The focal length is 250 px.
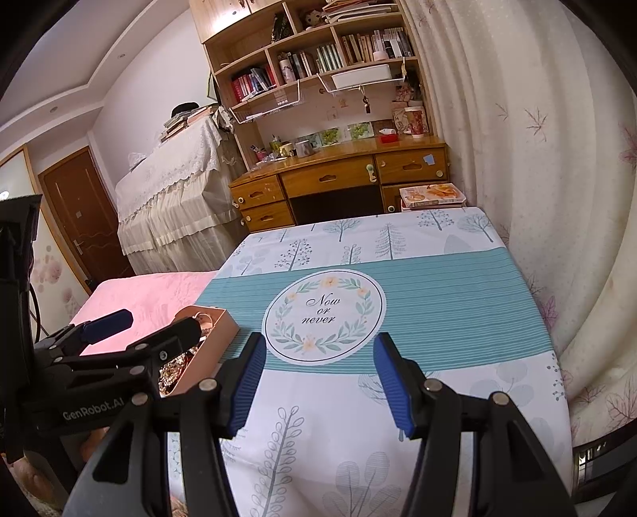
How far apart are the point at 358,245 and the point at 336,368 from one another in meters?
0.290

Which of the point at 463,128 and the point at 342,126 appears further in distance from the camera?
the point at 342,126

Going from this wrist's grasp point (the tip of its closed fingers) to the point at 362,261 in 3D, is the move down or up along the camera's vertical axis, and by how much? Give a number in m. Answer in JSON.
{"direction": "up", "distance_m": 0.060}

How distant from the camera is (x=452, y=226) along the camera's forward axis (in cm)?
46.3

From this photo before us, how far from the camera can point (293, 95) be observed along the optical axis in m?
1.247

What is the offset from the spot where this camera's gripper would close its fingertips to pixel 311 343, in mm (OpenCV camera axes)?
(-12, 63, 209)

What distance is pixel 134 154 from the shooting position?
1501 millimetres

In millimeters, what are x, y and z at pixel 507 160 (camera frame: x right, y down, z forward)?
(468, -285, 423)

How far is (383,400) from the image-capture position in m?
0.242

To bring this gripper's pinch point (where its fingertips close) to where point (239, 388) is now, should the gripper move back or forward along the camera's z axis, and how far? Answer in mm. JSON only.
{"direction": "back", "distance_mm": 52}

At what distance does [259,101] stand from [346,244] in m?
1.321

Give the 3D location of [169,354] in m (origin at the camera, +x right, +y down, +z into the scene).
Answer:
(-0.081, 0.043, 0.107)

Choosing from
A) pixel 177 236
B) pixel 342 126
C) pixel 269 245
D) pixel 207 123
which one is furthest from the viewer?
pixel 177 236

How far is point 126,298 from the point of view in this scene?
3.232ft

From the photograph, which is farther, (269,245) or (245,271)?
(269,245)

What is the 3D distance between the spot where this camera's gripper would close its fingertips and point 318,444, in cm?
17.5

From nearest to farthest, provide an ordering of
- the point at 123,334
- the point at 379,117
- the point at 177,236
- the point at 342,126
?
the point at 123,334
the point at 379,117
the point at 342,126
the point at 177,236

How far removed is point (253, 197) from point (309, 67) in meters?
0.895

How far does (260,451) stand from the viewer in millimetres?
223

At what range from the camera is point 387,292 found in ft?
1.238

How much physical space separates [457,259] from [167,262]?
1960 millimetres

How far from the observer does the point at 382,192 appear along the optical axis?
43.86 inches

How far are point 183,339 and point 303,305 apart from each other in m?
0.292

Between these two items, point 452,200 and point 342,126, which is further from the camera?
point 342,126

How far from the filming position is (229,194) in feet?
4.600

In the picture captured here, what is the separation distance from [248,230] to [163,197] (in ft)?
2.378

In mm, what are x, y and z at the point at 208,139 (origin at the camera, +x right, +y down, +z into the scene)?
(-696, -838, 1236)
